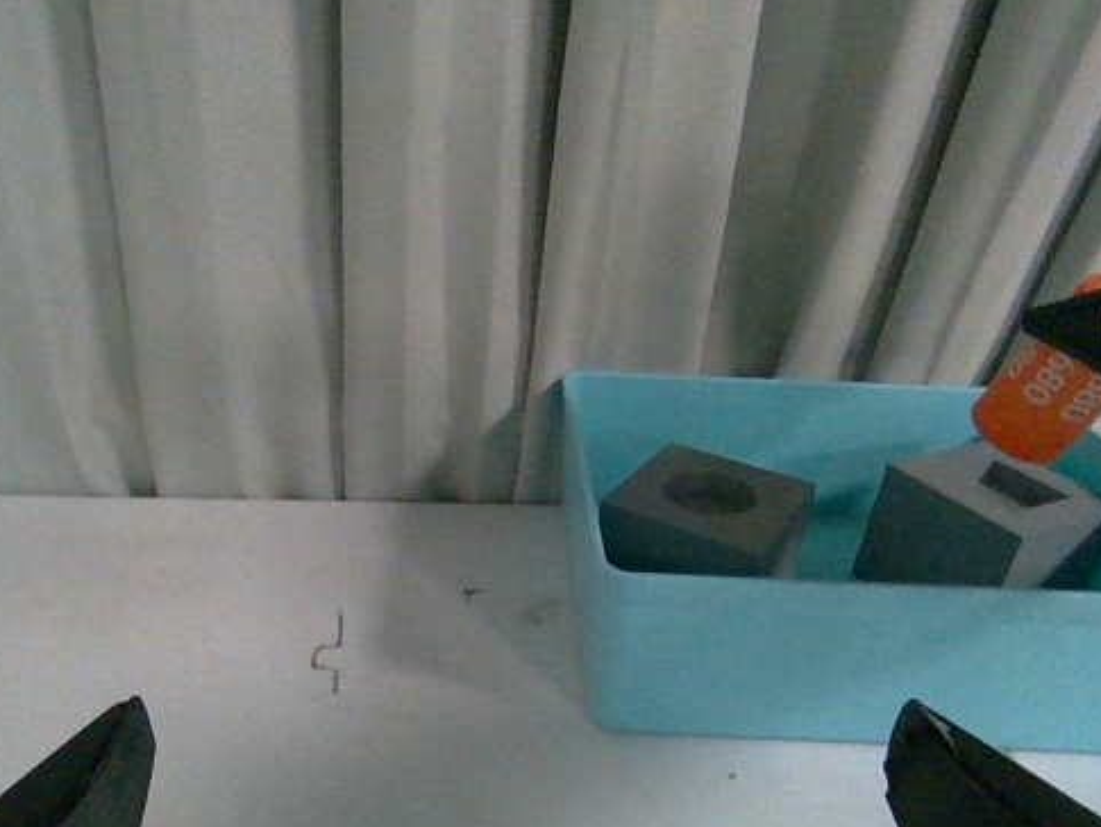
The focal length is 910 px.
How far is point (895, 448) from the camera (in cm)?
61.4
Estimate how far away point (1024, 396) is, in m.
0.412
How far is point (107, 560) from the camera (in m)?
0.593
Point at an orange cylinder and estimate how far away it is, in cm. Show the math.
Location: (1052, 389)
Edges: (1010, 454), (1074, 360)
Size in pixels = sqrt((1074 - 1010)^2 + (454 - 360)^2) = 114 px
True size: about 5.1 cm
Distance from the camera = focal length * true size / size in pixels = 910 * 5.1 / 114 = 40.7 cm
